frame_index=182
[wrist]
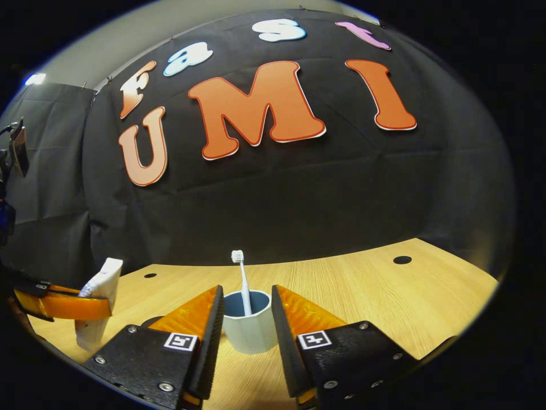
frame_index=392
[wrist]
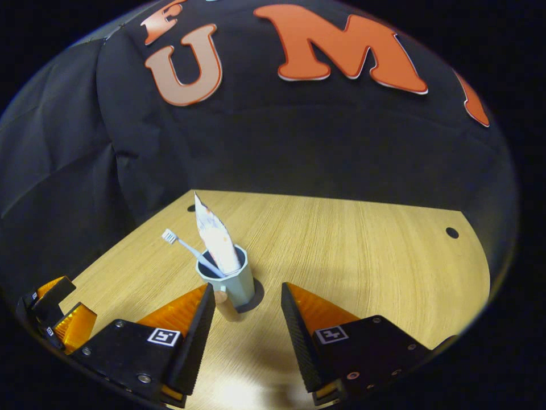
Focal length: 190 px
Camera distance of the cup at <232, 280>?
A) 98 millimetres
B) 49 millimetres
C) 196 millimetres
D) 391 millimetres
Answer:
C
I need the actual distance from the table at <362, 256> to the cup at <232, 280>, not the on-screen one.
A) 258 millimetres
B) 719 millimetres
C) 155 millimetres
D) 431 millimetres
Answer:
A
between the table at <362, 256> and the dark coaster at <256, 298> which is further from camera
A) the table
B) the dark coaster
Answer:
A
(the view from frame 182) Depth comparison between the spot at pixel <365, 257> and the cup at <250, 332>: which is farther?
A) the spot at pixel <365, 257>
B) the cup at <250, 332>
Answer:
A
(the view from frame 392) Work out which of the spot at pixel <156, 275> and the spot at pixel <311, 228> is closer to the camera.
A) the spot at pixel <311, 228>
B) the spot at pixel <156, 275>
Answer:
B
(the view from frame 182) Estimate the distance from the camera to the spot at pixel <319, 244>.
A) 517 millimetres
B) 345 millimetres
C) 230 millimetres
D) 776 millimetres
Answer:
A
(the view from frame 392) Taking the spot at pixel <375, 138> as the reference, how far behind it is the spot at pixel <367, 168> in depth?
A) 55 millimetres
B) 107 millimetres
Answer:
A
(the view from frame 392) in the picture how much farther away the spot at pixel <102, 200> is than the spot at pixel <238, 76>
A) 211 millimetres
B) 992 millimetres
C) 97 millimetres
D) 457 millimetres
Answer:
A
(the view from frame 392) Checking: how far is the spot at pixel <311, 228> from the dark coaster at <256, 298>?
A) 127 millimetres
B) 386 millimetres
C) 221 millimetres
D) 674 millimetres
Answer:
C
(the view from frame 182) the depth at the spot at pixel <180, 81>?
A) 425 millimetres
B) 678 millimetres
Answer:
A
